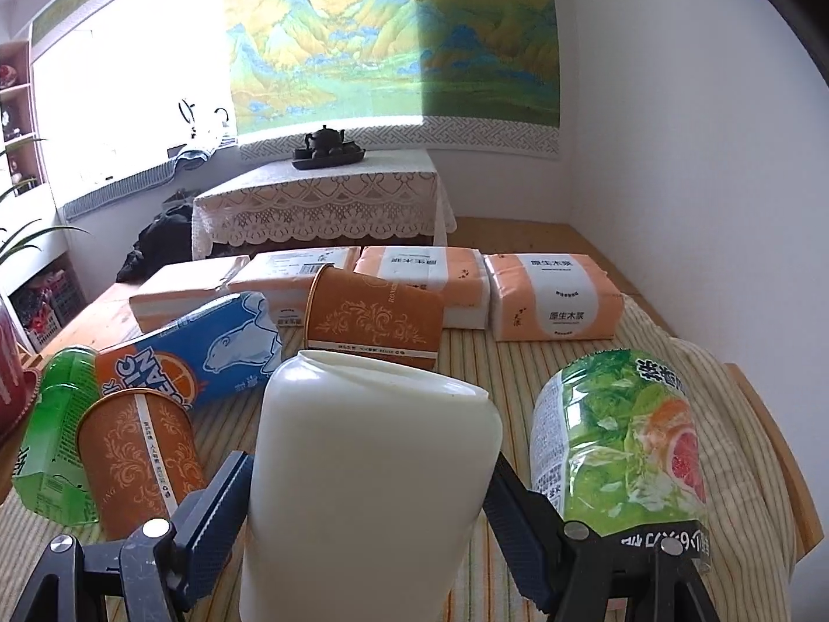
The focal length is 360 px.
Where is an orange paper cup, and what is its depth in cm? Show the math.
Pixel: (361, 315)
Edge pixels: (308, 305), (441, 328)
Size in the image = √((441 − 308)² + (328 − 305)²) = 135 px
True size ≈ 8.6 cm
Distance from the camera = focal length × true size ÷ size in the image = 360 × 8.6 ÷ 135 = 22.9 cm
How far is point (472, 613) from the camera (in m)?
0.127
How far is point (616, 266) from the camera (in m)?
1.104
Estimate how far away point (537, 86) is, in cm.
109.4
